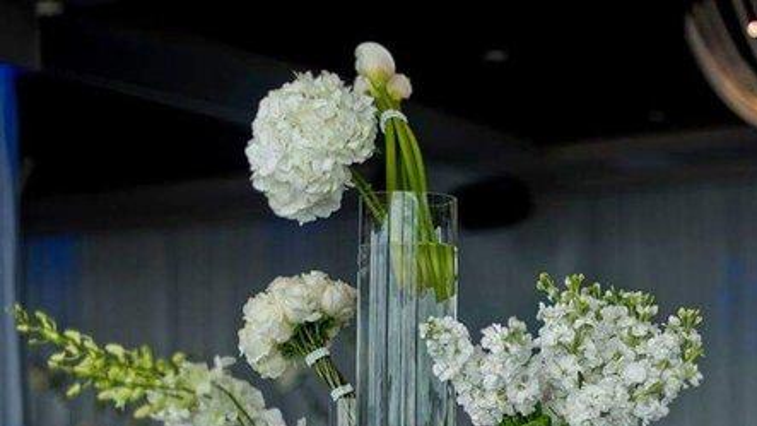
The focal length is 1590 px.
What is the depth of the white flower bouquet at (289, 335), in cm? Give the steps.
Endpoints: (334, 278), (334, 399)
Real span ≈ 19.0 cm
Span in the image = 399 - 278 = 121 px
Depth = focal length · real span / span in the image = 1590 · 19.0 / 121 = 249.7 cm
